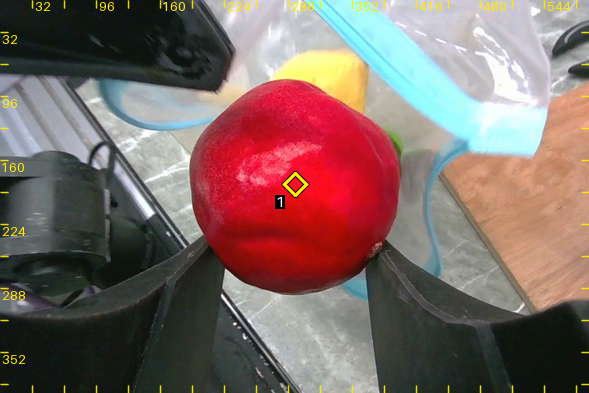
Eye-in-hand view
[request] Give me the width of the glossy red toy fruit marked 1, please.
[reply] 6.7 centimetres.
